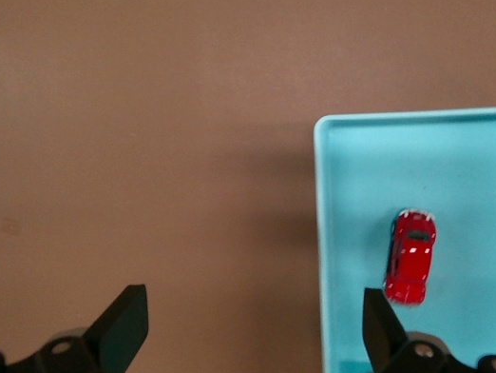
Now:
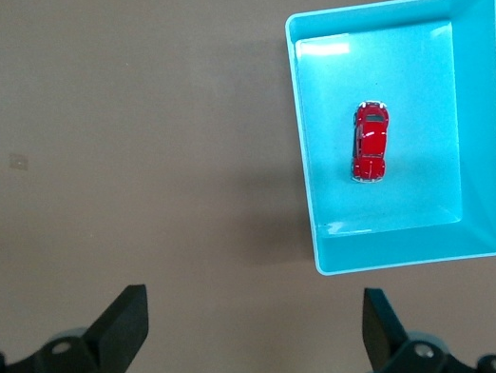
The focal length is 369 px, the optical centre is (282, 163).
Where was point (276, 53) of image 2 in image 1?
[304, 140]
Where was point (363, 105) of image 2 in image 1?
[405, 214]
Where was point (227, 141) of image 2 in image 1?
[237, 233]
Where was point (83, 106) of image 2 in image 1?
[82, 173]
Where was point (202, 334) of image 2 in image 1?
out of view
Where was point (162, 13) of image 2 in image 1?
[177, 81]
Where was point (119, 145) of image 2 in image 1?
[117, 221]
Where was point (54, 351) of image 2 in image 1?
on the gripper
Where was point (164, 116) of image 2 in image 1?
[169, 196]
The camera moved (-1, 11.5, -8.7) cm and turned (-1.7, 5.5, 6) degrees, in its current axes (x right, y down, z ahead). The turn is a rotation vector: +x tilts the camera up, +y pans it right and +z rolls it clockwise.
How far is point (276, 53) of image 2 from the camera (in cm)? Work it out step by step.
Same point in image 1: (304, 140)
Lens distortion: small
Corrected for the turn = (304, 140) rotated by (1.7, -5.5, -6) degrees = (266, 129)
Disparity in y = 129 − 53 = 76 px
Pixels from centre = 129 − 163 = -34 px
Depth = (focal length × move down − pixels from centre × move ahead) / disparity = (369 × 11.5 − (-34) × (-8.7)) / 76 = (4243.5 − 295.8) / 76 = 3947.7 / 76 = 51.9 cm
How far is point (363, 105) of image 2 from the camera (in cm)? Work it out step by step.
Same point in image 1: (405, 214)
Lens distortion: small
Corrected for the turn = (405, 214) rotated by (1.7, -5.5, -6) degrees = (370, 191)
Disparity in y = 191 − 105 = 86 px
Pixels from centre = 191 − 163 = 28 px
Depth = (focal length × move down − pixels from centre × move ahead) / disparity = (369 × 11.5 − 28 × (-8.7)) / 86 = (4243.5 − (-243.6)) / 86 = 4487.1 / 86 = 52.2 cm
